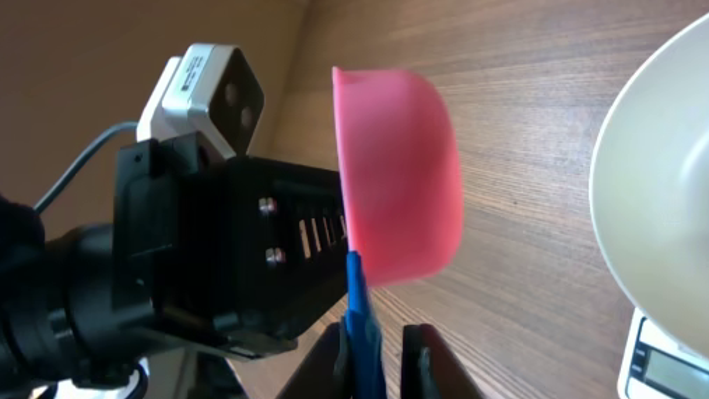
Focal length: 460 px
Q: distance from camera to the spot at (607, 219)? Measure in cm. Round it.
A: 23 cm.
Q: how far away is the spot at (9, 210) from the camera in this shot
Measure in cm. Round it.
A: The camera is 18 cm from the spot at (9, 210).
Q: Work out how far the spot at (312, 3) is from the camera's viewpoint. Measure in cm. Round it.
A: 82 cm from the camera.
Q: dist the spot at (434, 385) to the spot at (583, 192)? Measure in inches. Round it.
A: About 13 in, straight-line.
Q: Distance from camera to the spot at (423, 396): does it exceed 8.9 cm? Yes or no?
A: no
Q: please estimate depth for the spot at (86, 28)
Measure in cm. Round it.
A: 68 cm or so.
